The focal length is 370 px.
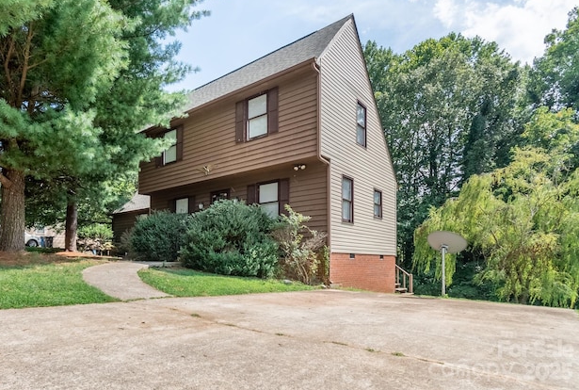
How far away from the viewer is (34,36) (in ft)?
27.3

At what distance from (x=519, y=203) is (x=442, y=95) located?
14642 mm

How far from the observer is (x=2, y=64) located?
900cm

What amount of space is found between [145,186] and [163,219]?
4289mm

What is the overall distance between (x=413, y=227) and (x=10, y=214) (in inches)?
810

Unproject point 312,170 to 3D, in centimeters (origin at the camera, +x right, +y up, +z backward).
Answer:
(69, 73, -1122)

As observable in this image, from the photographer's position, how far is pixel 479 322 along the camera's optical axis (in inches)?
193

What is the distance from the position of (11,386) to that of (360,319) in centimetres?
372

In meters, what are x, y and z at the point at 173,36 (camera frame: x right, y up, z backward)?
(-3.40, 4.66, -10.93)

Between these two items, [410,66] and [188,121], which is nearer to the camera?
[188,121]

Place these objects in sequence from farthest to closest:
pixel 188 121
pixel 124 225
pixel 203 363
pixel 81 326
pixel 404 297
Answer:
pixel 124 225, pixel 188 121, pixel 404 297, pixel 81 326, pixel 203 363

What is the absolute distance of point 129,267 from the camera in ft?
30.8

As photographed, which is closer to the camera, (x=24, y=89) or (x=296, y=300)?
(x=296, y=300)

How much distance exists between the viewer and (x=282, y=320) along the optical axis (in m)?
4.64

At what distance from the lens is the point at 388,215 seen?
15.2m

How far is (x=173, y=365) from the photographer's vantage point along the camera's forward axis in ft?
8.66

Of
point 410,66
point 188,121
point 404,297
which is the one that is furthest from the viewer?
point 410,66

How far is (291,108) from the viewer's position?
11.2m

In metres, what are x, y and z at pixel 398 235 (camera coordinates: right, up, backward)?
(6.96, -2.55, -23.61)

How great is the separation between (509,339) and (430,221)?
35.3 feet

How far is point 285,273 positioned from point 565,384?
8.43 m

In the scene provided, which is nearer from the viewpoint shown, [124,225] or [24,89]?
[24,89]

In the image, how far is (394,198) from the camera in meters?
16.2
